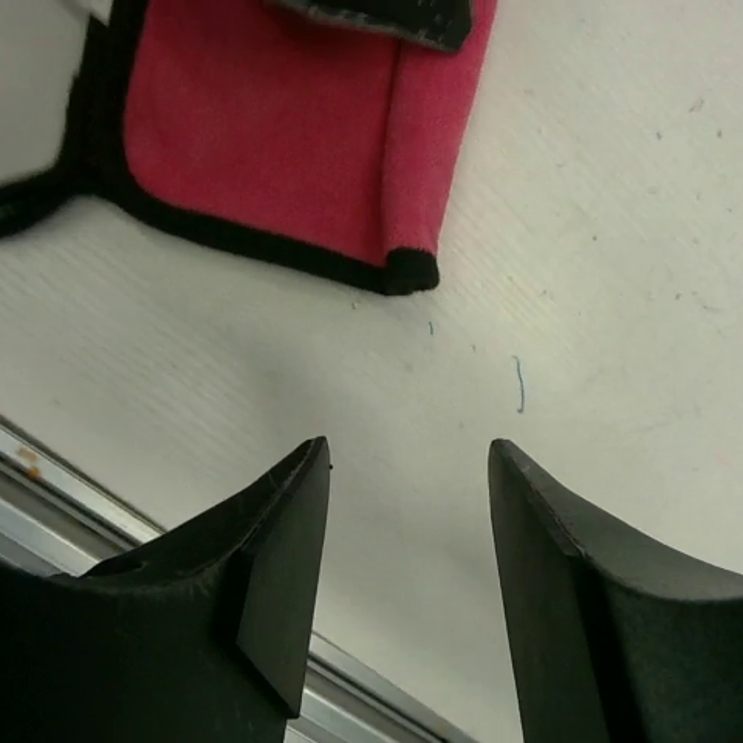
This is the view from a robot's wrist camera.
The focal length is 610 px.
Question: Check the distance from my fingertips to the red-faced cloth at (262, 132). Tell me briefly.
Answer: About 12.8 cm from the red-faced cloth at (262, 132).

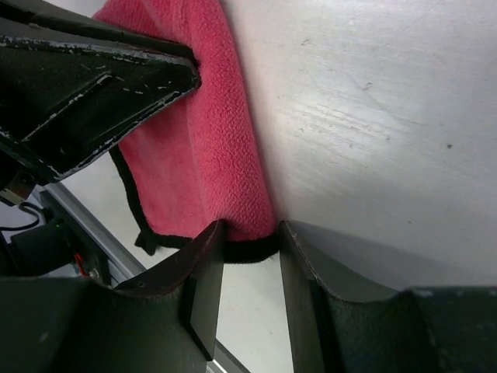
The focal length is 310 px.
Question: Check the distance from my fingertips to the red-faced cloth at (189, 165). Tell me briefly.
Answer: About 5.0 cm from the red-faced cloth at (189, 165).

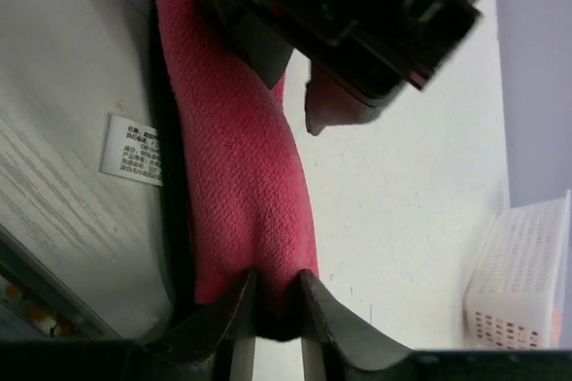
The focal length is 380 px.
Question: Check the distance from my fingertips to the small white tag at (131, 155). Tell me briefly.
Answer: About 7.1 cm from the small white tag at (131, 155).

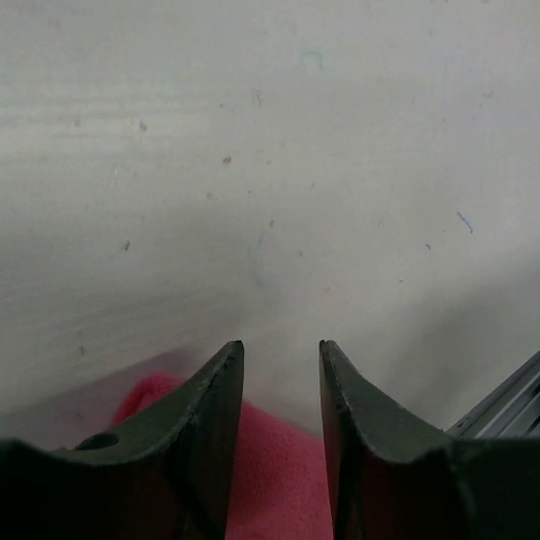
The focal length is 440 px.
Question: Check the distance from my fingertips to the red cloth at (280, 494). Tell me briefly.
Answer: About 5.4 cm from the red cloth at (280, 494).

